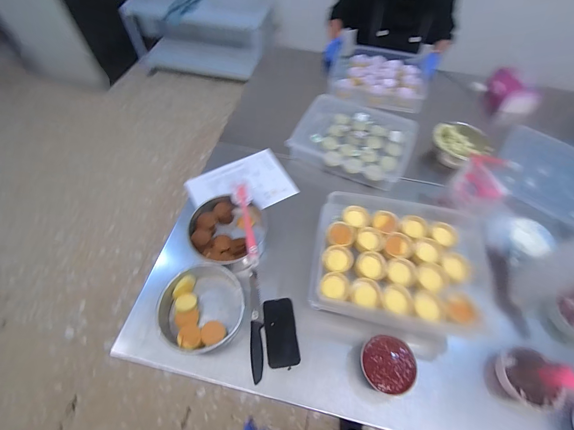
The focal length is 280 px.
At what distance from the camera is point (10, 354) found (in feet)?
4.179

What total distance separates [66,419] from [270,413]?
84.0cm

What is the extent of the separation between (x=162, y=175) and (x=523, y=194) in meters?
1.786

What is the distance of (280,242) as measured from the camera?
0.753 meters

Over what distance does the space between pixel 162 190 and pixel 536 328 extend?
1.777 m

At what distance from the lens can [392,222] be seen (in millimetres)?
704

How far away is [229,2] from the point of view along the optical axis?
2.044 metres

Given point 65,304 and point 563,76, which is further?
point 563,76

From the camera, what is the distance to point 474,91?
45.13 inches

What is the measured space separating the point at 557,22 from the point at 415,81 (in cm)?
131.9

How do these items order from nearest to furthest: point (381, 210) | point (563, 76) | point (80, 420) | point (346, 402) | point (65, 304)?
point (346, 402), point (381, 210), point (80, 420), point (65, 304), point (563, 76)

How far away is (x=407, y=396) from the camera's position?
1.940ft

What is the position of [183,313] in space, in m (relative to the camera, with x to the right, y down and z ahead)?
(-0.236, 0.227, 0.632)

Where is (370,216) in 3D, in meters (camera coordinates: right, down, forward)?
(0.216, 0.004, 0.711)

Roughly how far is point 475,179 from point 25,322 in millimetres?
1974

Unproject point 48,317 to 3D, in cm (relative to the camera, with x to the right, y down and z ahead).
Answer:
(-118.3, 50.6, 136.8)

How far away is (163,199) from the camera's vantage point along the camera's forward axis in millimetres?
1676

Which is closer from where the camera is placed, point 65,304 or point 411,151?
point 411,151

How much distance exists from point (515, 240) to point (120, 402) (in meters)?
1.575

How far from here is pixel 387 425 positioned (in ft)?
1.870

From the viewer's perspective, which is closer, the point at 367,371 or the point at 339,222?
the point at 367,371

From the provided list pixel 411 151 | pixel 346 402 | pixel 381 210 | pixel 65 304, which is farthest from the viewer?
pixel 65 304

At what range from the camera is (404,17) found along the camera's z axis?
3.621 ft
